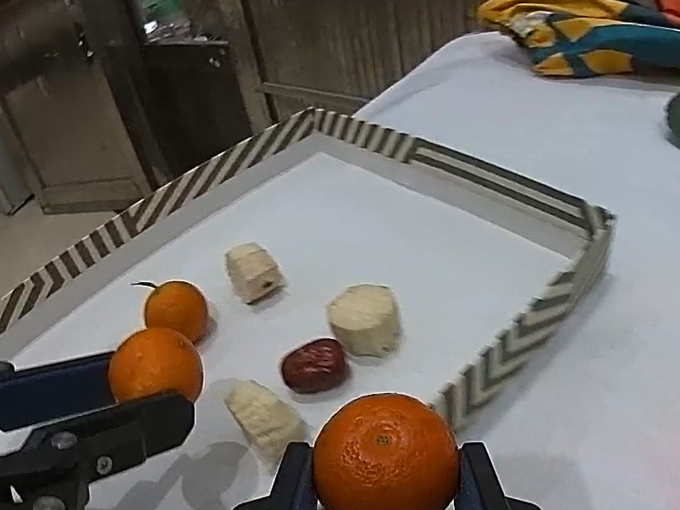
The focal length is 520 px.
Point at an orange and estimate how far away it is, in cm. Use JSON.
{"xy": [388, 469], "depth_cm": 10.6}
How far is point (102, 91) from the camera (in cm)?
156.7
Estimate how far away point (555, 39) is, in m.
0.406
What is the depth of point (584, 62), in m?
0.397
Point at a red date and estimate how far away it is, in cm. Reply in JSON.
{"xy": [317, 367], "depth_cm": 20.5}
